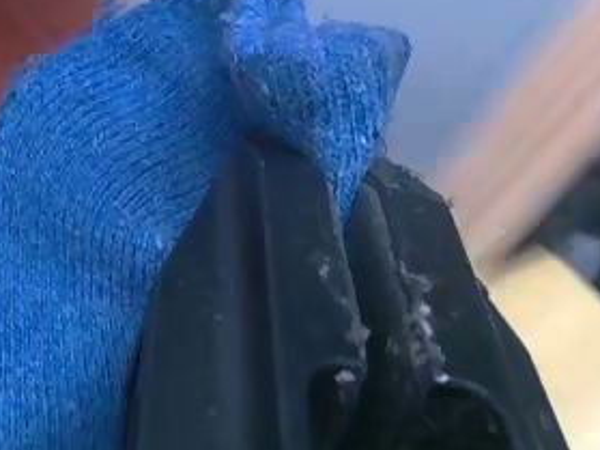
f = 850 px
Q: Which object lies further away from the lens, the surface at (358, 324) or the blue sock seen at (89, 317)?
A: the blue sock seen at (89, 317)
Q: How far away does the surface at (76, 274) sit from the point where this was shot, in inches?
A: about 3.5 inches
Q: From the camera, how far is the surface at (343, 125), in inches?
A: about 3.5 inches
